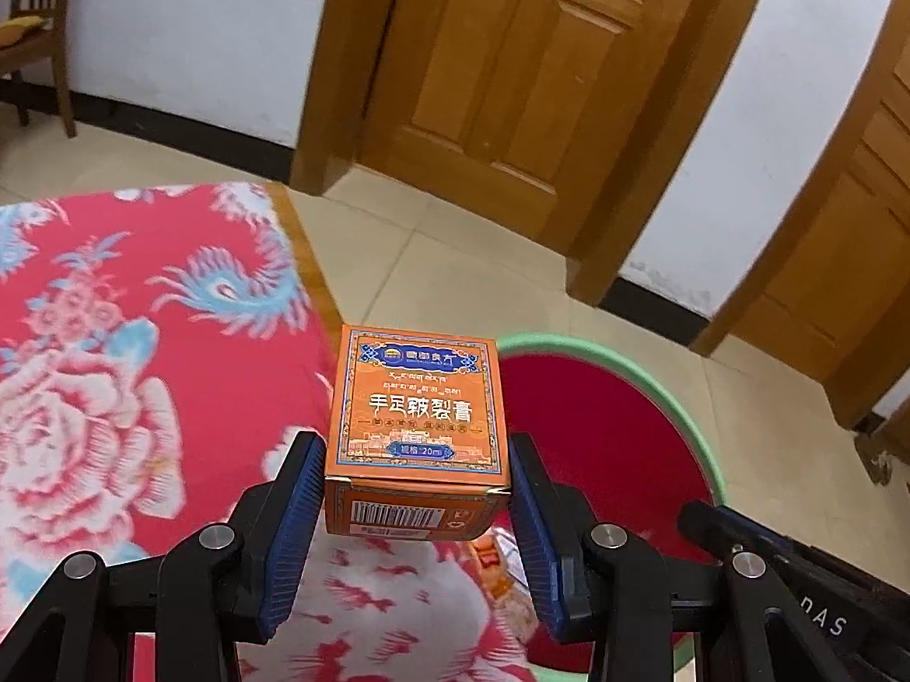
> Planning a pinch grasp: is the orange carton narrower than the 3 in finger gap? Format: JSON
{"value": true}
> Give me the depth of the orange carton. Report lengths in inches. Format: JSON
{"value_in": 4.5}
